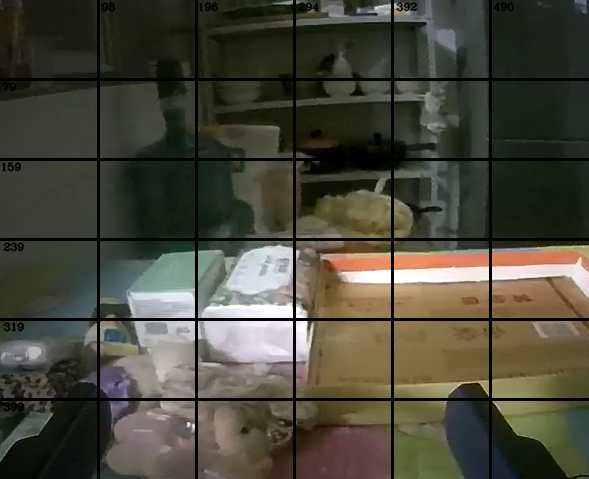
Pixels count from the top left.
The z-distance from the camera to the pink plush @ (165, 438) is twenty-seven centimetres.
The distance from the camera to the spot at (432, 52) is one hundred ninety-two centimetres.
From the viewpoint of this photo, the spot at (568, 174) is one hundred ninety-four centimetres away.
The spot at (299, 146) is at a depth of two hundred twenty-one centimetres.
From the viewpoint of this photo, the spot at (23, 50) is sixty-nine centimetres away.
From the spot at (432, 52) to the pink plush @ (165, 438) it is two hundred one centimetres.
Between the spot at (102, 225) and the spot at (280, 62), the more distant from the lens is the spot at (280, 62).
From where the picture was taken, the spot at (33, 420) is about twenty-eight centimetres away.
